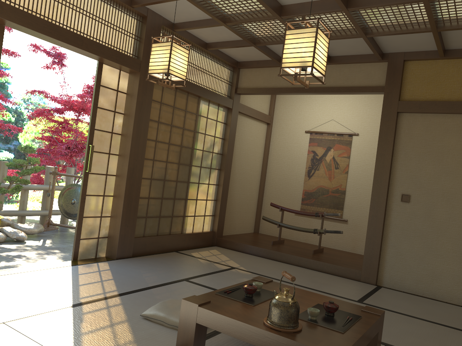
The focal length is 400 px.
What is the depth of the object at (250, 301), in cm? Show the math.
Edges: (215, 293), (274, 295)
Physical span: about 40.9 cm
Span in pixels = sqrt((274 - 215)^2 + (295 - 293)^2) = 59 px
Distance = focal length * physical span / span in pixels = 400 * 40.9 / 59 = 277.3 cm
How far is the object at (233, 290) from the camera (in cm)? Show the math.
Edges: (226, 293), (239, 287)
Physical span: about 9.7 cm
Span in pixels = sqrt((239 - 226)^2 + (293 - 287)^2) = 14 px
Distance = focal length * physical span / span in pixels = 400 * 9.7 / 14 = 277.1 cm
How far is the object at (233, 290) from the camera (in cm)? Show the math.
Edges: (224, 293), (240, 288)
Physical span: about 11.4 cm
Span in pixels = sqrt((240 - 224)^2 + (293 - 288)^2) = 17 px
Distance = focal length * physical span / span in pixels = 400 * 11.4 / 17 = 268.2 cm
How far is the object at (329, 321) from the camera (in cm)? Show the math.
Edges: (299, 315), (361, 317)
Physical span: about 38.8 cm
Span in pixels = sqrt((361 - 299)^2 + (317 - 315)^2) = 62 px
Distance = focal length * physical span / span in pixels = 400 * 38.8 / 62 = 250.3 cm
